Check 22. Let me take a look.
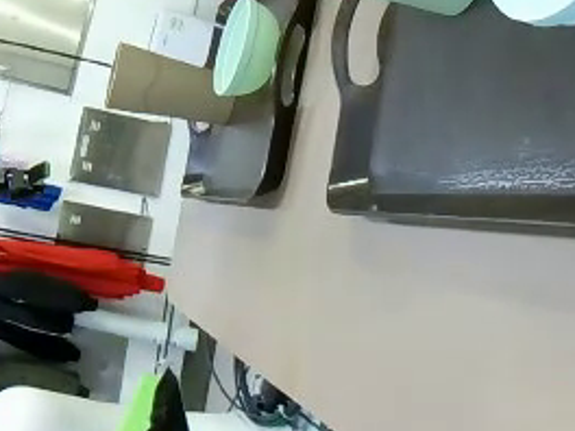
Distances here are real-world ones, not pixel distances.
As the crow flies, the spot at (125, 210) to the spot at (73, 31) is 108 centimetres.
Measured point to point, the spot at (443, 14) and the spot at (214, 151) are 59 centimetres apart.
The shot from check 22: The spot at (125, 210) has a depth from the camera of 459 centimetres.
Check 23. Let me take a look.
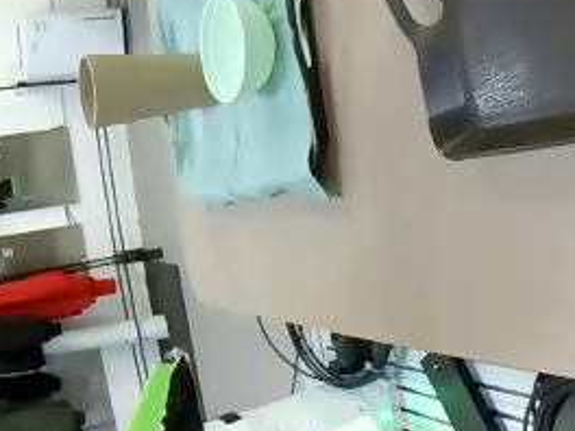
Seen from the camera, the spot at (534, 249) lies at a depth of 52 centimetres.
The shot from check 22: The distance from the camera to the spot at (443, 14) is 51 centimetres.
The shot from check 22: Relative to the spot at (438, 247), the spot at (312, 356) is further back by 16 centimetres.
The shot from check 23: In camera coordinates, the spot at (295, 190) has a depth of 80 centimetres.
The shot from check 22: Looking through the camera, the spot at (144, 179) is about 462 centimetres away.
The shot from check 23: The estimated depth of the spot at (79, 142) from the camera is 448 centimetres.
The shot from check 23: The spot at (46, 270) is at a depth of 444 centimetres.
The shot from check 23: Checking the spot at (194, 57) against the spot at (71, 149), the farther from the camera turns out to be the spot at (71, 149).
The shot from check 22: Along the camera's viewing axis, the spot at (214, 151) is 106 centimetres out.
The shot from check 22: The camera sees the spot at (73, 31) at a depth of 439 centimetres.
